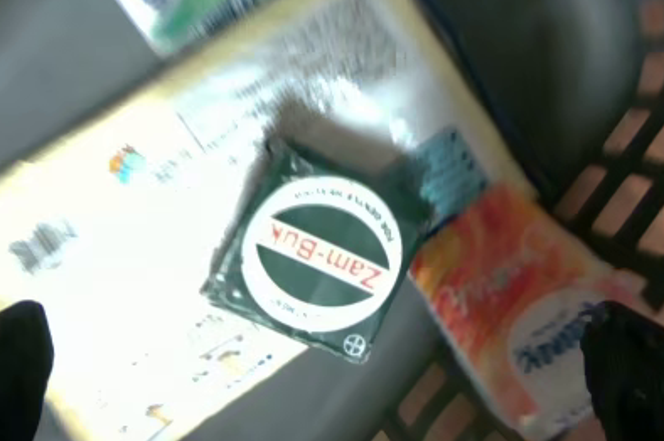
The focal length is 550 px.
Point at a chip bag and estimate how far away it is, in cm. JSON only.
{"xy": [513, 281], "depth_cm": 18.1}
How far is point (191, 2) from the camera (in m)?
0.203
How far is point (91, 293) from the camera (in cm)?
20.1
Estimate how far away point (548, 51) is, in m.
0.248
